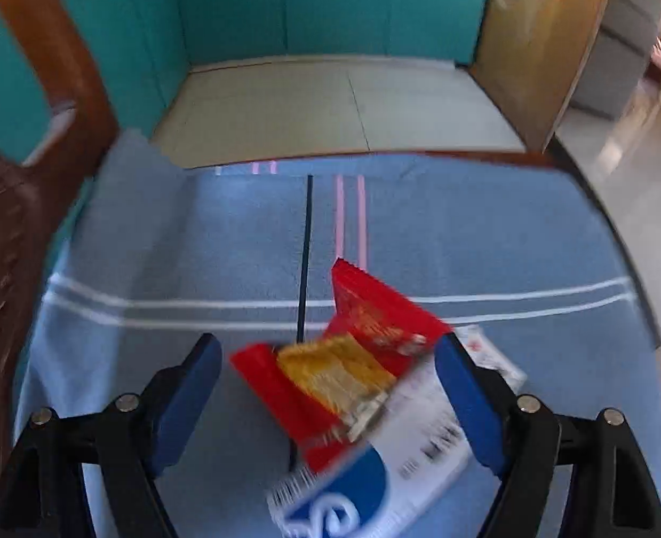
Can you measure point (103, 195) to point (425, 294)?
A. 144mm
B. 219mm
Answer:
B.
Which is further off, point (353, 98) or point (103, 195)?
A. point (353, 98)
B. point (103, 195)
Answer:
A.
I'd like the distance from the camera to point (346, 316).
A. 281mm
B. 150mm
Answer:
B.
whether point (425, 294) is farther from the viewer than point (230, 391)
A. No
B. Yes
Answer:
B.
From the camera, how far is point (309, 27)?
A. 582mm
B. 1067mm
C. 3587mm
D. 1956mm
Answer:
B.
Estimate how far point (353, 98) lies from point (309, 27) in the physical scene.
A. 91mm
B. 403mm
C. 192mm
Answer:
B.
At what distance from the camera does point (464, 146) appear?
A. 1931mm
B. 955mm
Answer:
B.
